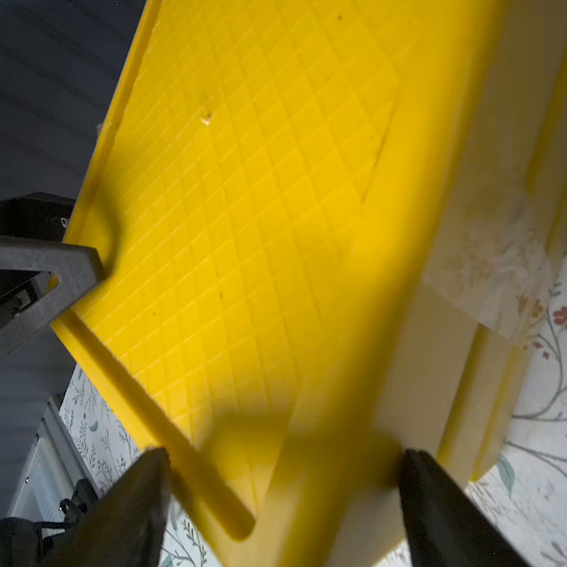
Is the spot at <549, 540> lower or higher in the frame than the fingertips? lower
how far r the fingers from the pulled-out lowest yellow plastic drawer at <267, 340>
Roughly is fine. 33 millimetres
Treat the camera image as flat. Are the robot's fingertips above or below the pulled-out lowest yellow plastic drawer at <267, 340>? below
